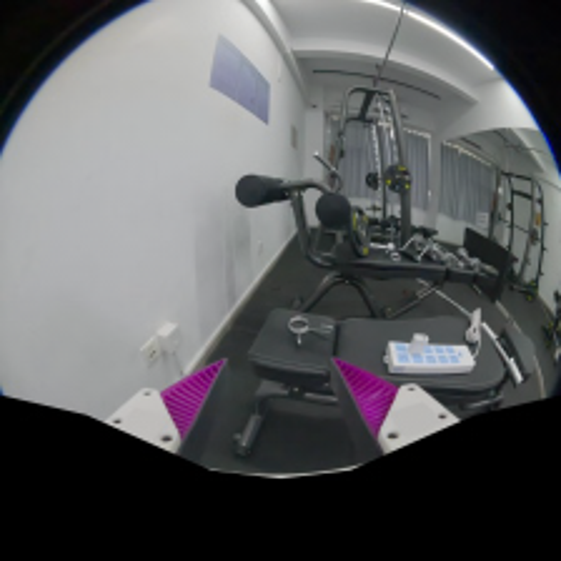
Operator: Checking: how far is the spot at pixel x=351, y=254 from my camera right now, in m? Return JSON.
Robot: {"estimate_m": 1.082}
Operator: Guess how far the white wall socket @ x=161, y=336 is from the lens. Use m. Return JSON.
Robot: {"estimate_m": 0.737}
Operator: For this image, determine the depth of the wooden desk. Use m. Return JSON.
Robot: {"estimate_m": null}
